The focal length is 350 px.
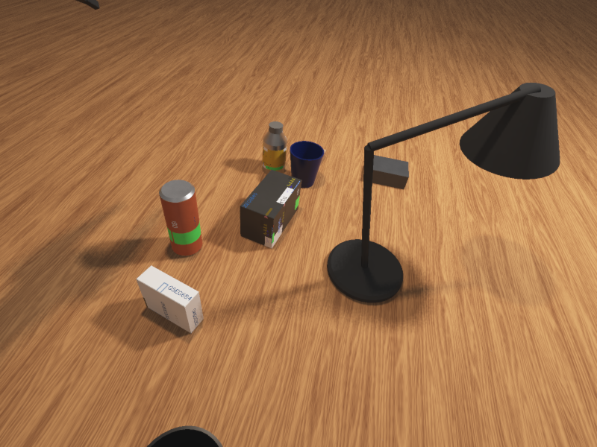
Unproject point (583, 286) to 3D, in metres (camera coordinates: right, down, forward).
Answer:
(0.537, 0.119, 0.657)

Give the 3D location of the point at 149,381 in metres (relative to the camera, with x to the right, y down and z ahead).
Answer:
(-0.197, 0.209, 0.463)

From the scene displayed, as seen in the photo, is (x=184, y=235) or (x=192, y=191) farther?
(x=184, y=235)

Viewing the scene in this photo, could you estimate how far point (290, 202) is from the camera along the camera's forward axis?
65.7 cm

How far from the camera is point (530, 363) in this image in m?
0.54

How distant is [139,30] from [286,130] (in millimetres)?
893

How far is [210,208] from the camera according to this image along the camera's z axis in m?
0.70

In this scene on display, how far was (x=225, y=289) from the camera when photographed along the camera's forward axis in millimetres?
575

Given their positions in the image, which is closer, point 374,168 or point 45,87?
point 374,168

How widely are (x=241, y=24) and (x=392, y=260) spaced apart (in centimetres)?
138.9

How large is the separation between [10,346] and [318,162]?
585 millimetres

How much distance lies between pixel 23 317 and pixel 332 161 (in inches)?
26.39

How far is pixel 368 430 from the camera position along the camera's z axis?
1.466 feet

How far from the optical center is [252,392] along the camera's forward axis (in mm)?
465

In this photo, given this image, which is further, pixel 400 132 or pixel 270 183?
pixel 270 183

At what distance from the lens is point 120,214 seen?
2.196ft

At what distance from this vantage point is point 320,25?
1661 millimetres
